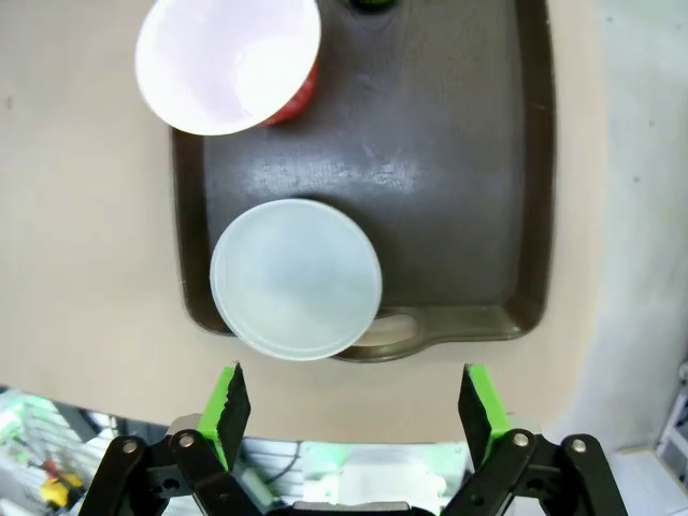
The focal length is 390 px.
Prompt: Which is closer to the camera if you compare the red cup and the pale grey-blue bowl? Answer in a sentence.
Response: For the red cup versus the pale grey-blue bowl, closer to the camera is the red cup.

Prompt: Any idea how wide the pale grey-blue bowl is? Answer in a sentence.
Response: The width across the pale grey-blue bowl works out to 11.7 centimetres.

Prompt: Measure the red cup at (229,60) to the pale grey-blue bowl at (295,278), straight line. Answer in a sentence.
Response: As the crow flies, the red cup to the pale grey-blue bowl is 15.8 centimetres.

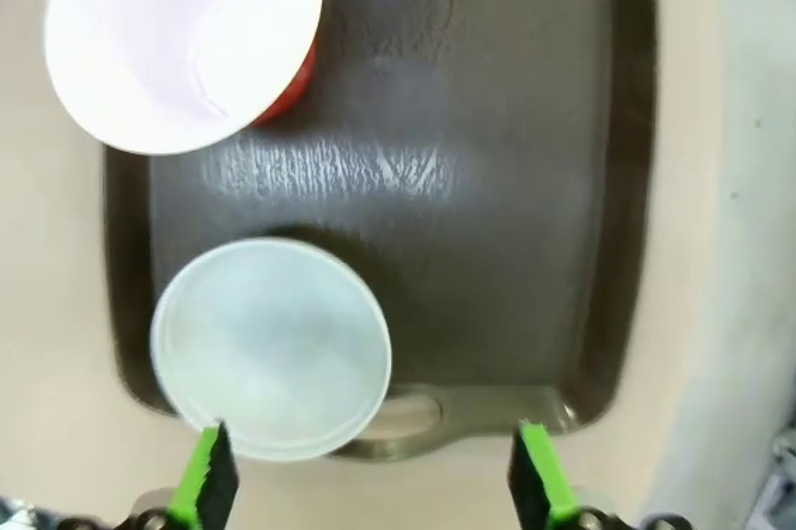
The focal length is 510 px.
Prompt: Any idea how wide the bowl is? Tell me briefly.
Response: The width across the bowl works out to 11.8 centimetres.

